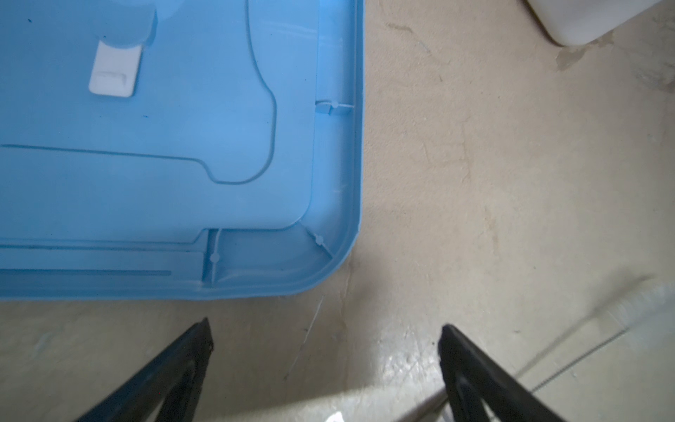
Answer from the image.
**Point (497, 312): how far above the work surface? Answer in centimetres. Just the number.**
0

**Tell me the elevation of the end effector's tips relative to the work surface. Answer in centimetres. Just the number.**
3

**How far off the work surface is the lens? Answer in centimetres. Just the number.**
13

